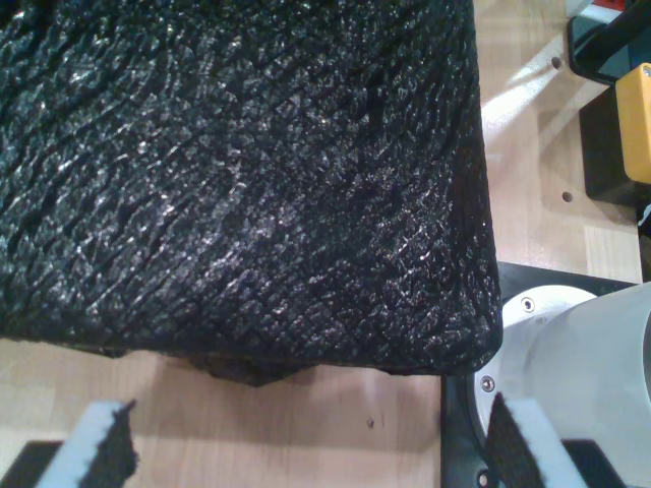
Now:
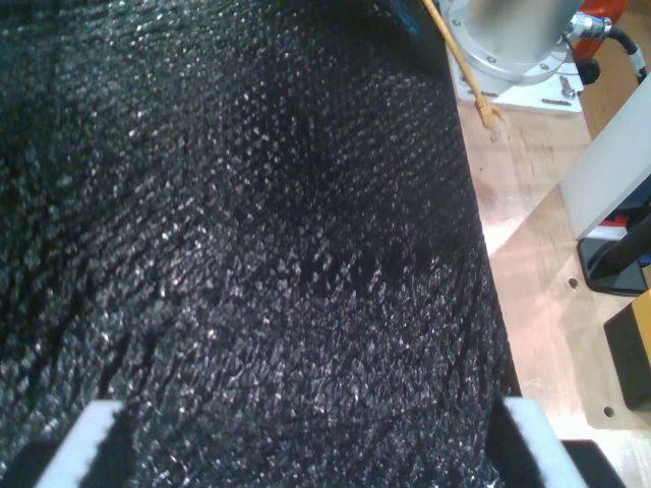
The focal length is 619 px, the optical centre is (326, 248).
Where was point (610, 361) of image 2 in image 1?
[578, 147]
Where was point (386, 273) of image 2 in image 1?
out of view
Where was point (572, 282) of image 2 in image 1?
[555, 61]
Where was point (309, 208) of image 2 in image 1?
out of view
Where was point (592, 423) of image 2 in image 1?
[547, 205]
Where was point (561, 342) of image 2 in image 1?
[532, 121]
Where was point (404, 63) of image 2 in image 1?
out of view
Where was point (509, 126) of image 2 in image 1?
out of view
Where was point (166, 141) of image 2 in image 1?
out of view
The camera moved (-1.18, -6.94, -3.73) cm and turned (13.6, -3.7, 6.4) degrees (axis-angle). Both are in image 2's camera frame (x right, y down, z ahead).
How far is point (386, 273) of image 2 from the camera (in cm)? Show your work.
In image 1: out of view, so can't triangulate
Depth ≈ 34.8 cm
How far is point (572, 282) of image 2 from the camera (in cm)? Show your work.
In image 1: (555, 61)
Lens distortion: small
Corrected for the turn = (555, 61) rotated by (-13.6, 3.7, -6.4) degrees = (576, 185)
Shift in y = 185 − 282 = -97 px
Pixels from centre = 185 − 248 = -63 px
Depth = (focal length × move down − pixels from centre × move ahead) / shift = (619 × (-6.94) − (-63) × (-3.73)) / (-97) = (-4295.86 − 234.99) / (-97) = -4530.85 / (-97) = 46.7 cm
